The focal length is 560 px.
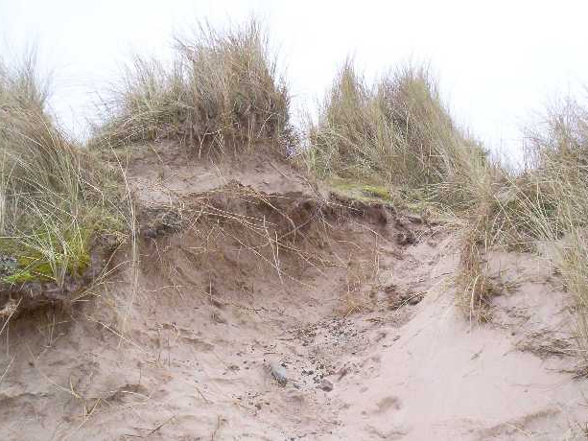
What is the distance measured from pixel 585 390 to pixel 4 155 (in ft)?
10.5

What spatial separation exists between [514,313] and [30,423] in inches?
95.7

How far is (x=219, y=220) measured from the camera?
158 inches

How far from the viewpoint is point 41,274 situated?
2.76m

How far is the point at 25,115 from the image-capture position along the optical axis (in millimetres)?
3489

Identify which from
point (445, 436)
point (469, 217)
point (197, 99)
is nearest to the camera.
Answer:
point (445, 436)

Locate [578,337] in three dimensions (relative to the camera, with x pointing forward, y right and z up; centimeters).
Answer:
(240, 123, -51)

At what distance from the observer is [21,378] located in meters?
2.70

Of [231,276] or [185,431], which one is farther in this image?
[231,276]

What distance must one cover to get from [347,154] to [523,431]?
3.81 meters

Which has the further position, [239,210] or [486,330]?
[239,210]

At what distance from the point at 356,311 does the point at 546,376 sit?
1.59m

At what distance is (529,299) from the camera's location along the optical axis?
2920 mm

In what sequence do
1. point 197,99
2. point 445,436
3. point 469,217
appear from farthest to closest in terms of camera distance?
point 197,99, point 469,217, point 445,436

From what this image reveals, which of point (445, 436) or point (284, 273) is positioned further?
point (284, 273)

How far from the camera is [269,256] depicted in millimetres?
4186

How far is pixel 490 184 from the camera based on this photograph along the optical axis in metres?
3.53

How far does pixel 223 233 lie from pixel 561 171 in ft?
7.37

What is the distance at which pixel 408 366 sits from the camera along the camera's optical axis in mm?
3074

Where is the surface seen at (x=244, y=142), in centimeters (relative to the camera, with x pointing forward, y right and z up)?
(449, -40, 63)

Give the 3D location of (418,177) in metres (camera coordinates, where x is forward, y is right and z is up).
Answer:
(5.68, 1.27, 0.43)

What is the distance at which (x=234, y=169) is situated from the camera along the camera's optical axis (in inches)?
173

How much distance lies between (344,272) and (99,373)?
2066 mm
